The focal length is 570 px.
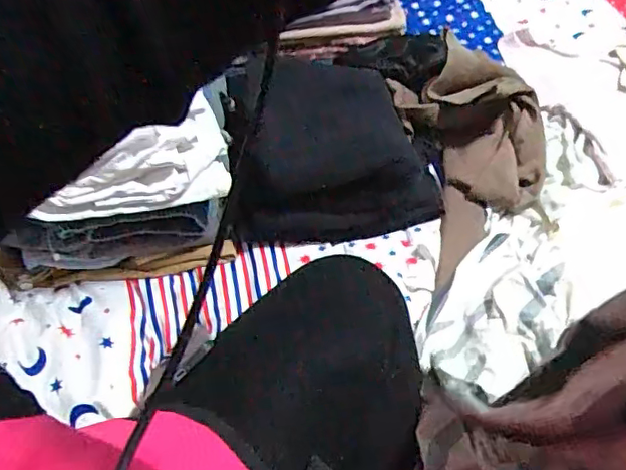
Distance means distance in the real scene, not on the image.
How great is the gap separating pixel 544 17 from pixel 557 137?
0.483 meters

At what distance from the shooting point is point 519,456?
0.507 m

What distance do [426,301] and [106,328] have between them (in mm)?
394

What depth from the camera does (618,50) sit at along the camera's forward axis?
109.0 centimetres

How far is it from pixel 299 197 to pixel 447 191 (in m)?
0.236

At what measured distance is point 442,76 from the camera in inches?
34.31

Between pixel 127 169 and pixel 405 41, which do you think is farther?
pixel 405 41

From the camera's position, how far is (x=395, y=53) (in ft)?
3.191

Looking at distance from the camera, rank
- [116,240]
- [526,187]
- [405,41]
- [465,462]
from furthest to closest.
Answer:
[405,41] > [526,187] > [116,240] > [465,462]

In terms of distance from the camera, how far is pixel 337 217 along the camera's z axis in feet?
2.482

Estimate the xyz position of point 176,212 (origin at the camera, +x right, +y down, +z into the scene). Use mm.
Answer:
(-162, -27, 678)

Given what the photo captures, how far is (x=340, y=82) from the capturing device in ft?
2.866

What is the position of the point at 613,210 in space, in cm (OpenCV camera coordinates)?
(39.2, -3.2, 74.2)

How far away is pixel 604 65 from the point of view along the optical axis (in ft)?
3.533

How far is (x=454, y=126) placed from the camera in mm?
876

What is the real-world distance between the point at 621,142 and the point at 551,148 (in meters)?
0.213

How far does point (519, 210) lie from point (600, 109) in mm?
373

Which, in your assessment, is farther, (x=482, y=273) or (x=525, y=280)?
(x=482, y=273)

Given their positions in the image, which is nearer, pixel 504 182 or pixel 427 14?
pixel 504 182

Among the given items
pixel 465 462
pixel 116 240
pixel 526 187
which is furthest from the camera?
pixel 526 187

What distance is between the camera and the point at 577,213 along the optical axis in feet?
2.433

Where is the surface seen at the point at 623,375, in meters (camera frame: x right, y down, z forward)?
(0.144, 0.065, 0.264)

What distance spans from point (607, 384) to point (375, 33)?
84.0 cm
